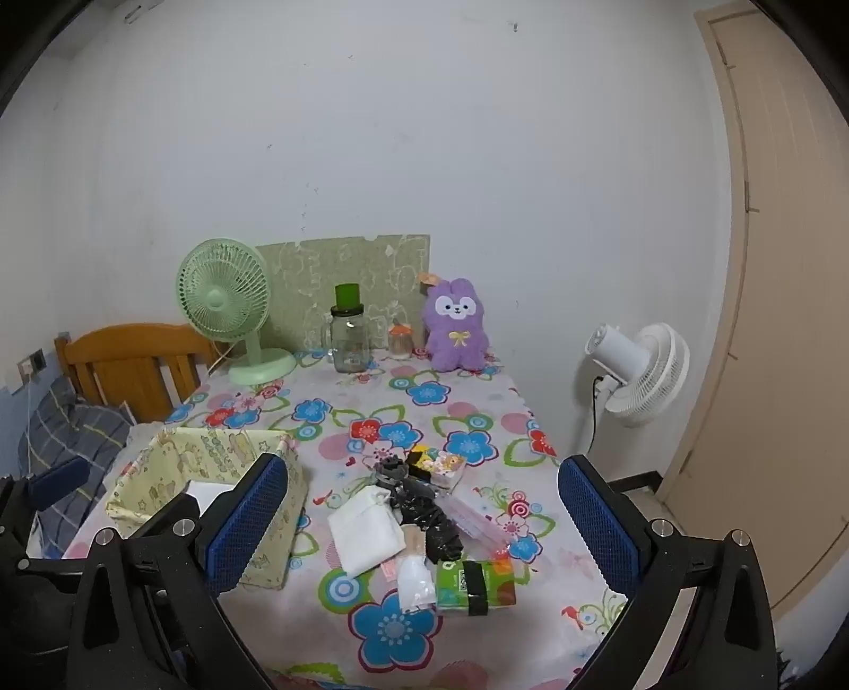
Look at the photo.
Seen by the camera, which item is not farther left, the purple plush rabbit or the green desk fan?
the purple plush rabbit
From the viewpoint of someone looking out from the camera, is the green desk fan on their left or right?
left
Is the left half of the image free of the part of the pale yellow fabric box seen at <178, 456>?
no
